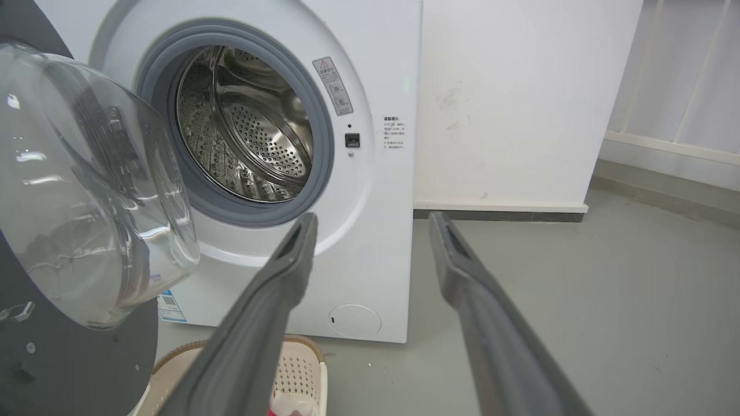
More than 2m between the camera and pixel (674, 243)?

No

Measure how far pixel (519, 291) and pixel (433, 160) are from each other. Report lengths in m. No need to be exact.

0.51m

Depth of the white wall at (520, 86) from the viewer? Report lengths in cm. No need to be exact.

89cm

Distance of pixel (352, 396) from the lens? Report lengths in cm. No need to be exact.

57cm

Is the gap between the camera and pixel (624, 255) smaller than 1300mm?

Yes

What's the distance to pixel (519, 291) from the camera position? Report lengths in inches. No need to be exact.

31in

